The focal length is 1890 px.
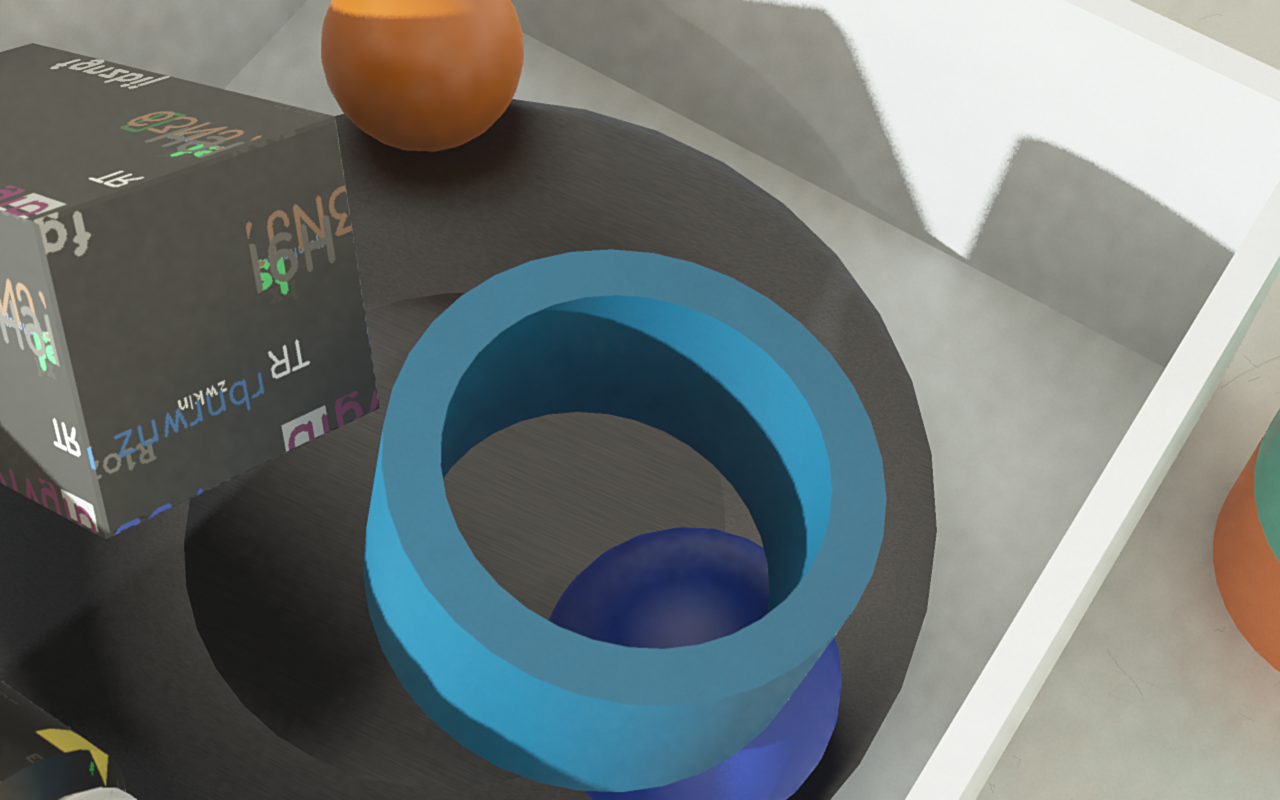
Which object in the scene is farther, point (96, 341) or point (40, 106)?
point (40, 106)

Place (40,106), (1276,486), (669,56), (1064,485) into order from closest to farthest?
(40,106) < (1276,486) < (1064,485) < (669,56)

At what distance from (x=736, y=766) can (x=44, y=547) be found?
7.57 inches

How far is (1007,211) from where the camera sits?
19.82 inches

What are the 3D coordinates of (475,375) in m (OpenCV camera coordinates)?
(-0.033, -0.005, 0.375)

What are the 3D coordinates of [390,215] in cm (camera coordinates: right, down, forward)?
(-7.0, -5.2, 53.0)

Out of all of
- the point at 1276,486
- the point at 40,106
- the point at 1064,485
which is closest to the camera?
the point at 40,106

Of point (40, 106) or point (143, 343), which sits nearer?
point (143, 343)

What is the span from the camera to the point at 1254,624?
1.558 ft

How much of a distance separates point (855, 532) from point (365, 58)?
200 millimetres

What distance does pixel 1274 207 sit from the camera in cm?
40.2

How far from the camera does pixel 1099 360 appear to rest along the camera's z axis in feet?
1.702

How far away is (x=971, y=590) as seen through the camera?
48.7cm

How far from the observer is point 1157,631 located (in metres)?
0.484

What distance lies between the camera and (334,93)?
50.1 centimetres

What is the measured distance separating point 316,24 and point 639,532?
19.8cm

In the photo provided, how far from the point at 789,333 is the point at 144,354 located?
127 mm

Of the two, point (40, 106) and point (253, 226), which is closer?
point (253, 226)

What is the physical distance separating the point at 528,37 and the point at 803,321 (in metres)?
0.137

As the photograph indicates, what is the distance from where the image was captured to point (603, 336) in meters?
0.392

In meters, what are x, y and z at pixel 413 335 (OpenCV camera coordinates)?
(-0.062, -0.018, 0.521)

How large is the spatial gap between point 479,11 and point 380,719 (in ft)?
0.596

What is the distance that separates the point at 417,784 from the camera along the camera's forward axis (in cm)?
46.1
